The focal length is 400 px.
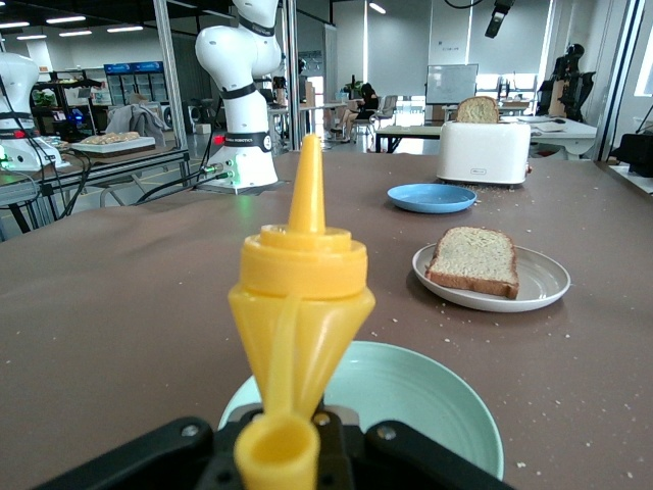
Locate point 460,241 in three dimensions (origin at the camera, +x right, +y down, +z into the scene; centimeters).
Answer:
(19.4, -0.8, 58.1)

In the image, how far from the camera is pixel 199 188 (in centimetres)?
111.1

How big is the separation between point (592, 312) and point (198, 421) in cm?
49.6

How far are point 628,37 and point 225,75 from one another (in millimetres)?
1266

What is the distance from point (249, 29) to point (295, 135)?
747 mm

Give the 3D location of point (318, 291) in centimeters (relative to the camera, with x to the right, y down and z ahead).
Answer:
(-0.3, 1.3, 11.4)

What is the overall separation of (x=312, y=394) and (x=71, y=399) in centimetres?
33.6

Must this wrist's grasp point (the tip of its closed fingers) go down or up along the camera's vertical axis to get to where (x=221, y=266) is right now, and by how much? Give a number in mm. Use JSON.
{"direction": "up", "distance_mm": 29}

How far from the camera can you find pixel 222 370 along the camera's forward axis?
15.04 inches

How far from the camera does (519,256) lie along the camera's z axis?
0.58m

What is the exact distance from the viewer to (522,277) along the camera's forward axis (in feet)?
1.77

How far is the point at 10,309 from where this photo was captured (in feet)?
1.62

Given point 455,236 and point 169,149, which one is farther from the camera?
point 169,149

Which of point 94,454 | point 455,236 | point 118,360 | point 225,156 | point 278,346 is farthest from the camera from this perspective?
point 225,156

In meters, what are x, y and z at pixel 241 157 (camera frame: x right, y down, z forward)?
(-0.231, -0.234, 1.038)

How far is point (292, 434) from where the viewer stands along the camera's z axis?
3.63 inches

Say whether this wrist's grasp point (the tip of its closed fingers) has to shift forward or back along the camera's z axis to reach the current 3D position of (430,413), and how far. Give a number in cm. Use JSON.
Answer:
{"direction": "forward", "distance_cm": 15.2}

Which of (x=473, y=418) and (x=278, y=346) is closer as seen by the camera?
(x=278, y=346)

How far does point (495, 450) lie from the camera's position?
261mm

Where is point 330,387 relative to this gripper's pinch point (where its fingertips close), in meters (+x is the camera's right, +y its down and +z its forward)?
(0.012, 0.066, 0.188)

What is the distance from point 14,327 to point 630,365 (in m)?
0.66

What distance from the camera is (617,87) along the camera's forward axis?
51.45 inches

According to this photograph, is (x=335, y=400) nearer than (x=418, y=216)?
Yes

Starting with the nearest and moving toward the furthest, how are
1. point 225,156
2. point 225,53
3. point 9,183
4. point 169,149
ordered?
1. point 225,53
2. point 225,156
3. point 9,183
4. point 169,149

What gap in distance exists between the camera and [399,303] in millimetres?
496

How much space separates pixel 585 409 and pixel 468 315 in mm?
157

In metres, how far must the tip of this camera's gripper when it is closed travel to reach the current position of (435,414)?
0.19
